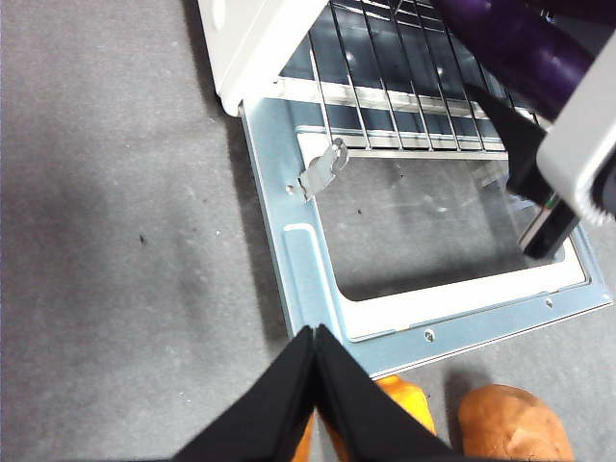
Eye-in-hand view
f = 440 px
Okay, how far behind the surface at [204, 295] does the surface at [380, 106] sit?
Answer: 7.4 cm
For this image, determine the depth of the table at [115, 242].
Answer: 22.7 cm
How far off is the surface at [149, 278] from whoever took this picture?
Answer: 22.9 cm
